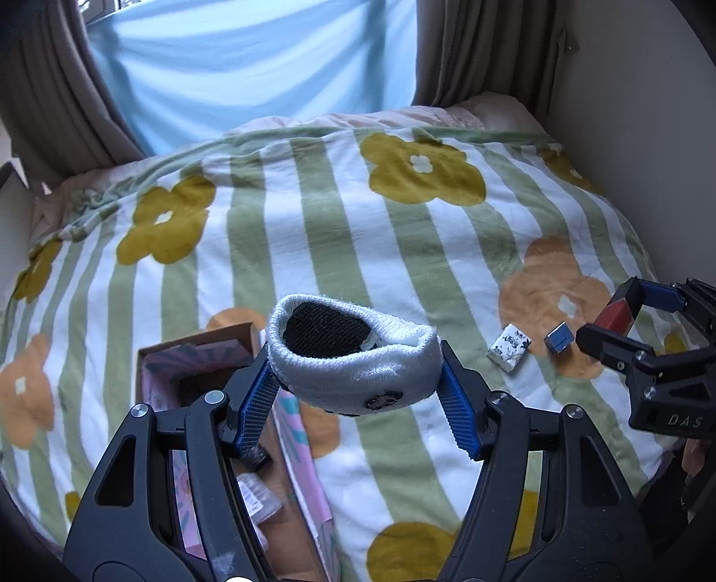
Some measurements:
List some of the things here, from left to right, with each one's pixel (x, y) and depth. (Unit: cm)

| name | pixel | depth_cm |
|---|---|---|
| small black object | [257, 457] | 25.3 |
| striped floral blanket | [493, 241] | 43.2 |
| white patterned small box | [512, 344] | 34.2 |
| small blue box | [557, 340] | 32.5 |

